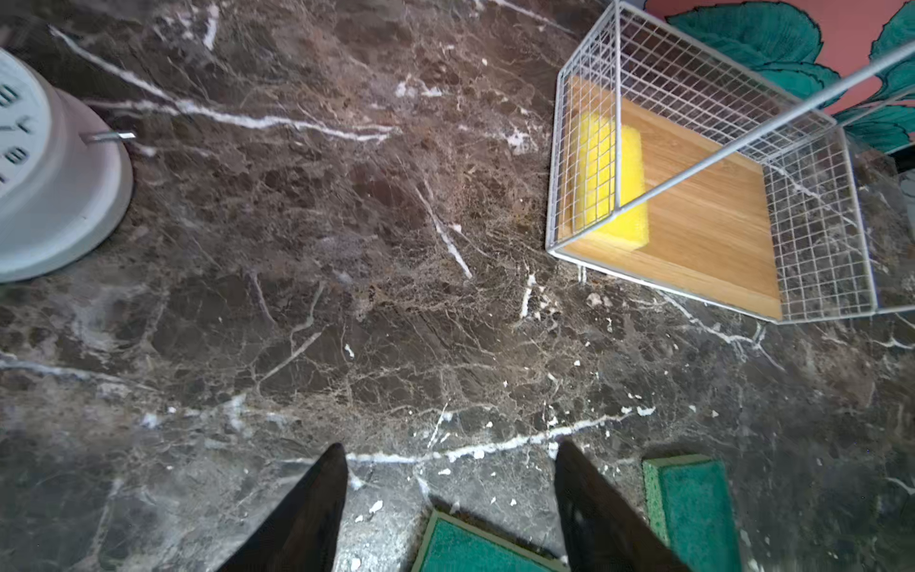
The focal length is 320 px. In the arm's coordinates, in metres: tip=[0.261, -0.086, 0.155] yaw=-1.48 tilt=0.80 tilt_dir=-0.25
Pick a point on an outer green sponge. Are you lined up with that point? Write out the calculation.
Outer green sponge: at (687, 499)
Where the gripper would land if it went straight down: (384, 411)
Error right in the image ~ 0.244 m
Error up in the image ~ -0.068 m
Image right, in the arm's axes = (cos(yaw), sin(yaw)) = (cos(-1.48), sin(-1.48)) = (0.091, -0.996)
Image up, in the arm's axes = (-sin(yaw), cos(yaw)) = (0.996, 0.091)
Move = error right * image right + error up * image up = 0.244 * (0.091, -0.996) + (-0.068) * (0.996, 0.091) = (-0.046, -0.249) m
Target = tip + move = (0.261, -0.086) + (-0.046, -0.249) = (0.215, -0.335) m
Length of the move = sqrt((-0.046)**2 + (-0.249)**2) = 0.253 m
Lined up (within 0.02 m)? 0.253 >= 0.02, so no
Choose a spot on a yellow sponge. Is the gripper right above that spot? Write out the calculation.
Yellow sponge: at (624, 233)
Where the gripper would land if it went straight down: (384, 411)
Error right in the image ~ 0.201 m
Error up in the image ~ 0.137 m
Image right, in the arm's axes = (cos(yaw), sin(yaw)) = (cos(-1.48), sin(-1.48)) = (0.091, -0.996)
Image up, in the arm's axes = (-sin(yaw), cos(yaw)) = (0.996, 0.091)
Move = error right * image right + error up * image up = 0.201 * (0.091, -0.996) + 0.137 * (0.996, 0.091) = (0.155, -0.188) m
Target = tip + move = (0.261, -0.086) + (0.155, -0.188) = (0.416, -0.274) m
Length of the move = sqrt(0.155**2 + (-0.188)**2) = 0.244 m
Lined up (within 0.02 m)? 0.244 >= 0.02, so no
